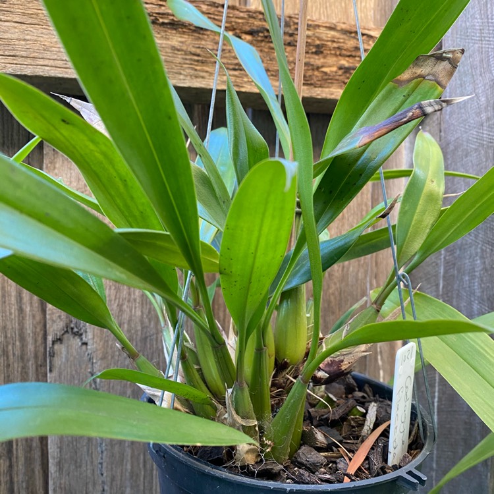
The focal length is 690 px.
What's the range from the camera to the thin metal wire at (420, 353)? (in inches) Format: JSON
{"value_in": 22.6}

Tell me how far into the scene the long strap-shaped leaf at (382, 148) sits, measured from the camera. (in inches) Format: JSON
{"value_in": 22.8}

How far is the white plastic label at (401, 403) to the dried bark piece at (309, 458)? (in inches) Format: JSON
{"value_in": 3.7}

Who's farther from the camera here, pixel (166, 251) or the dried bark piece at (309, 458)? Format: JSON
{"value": "dried bark piece at (309, 458)"}

